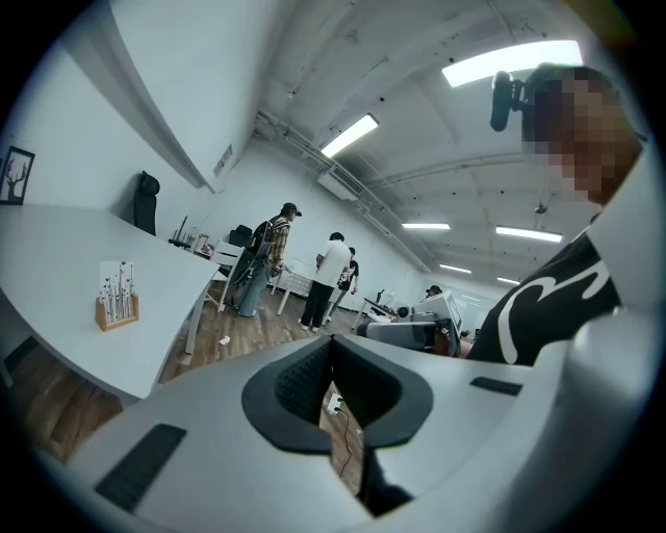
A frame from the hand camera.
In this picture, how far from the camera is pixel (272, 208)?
2950 mm
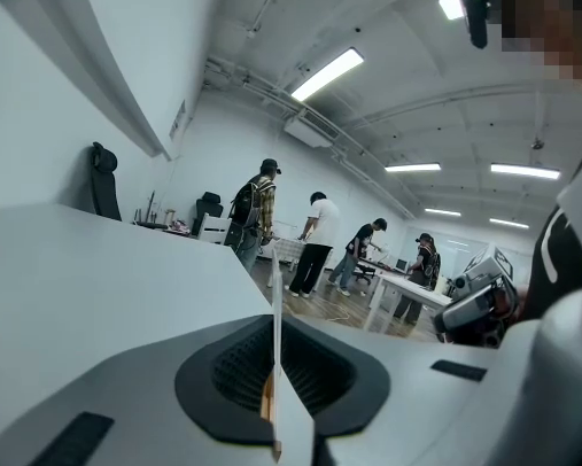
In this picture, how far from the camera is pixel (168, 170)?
2201 mm
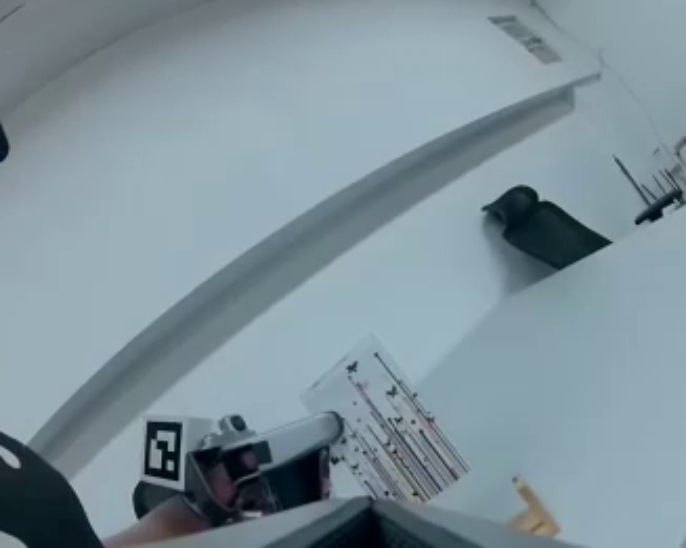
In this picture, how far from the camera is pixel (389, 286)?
1168 mm
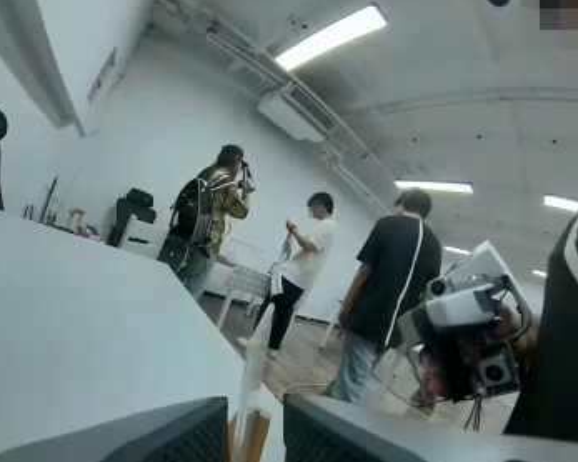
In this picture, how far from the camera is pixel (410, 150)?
3916 mm
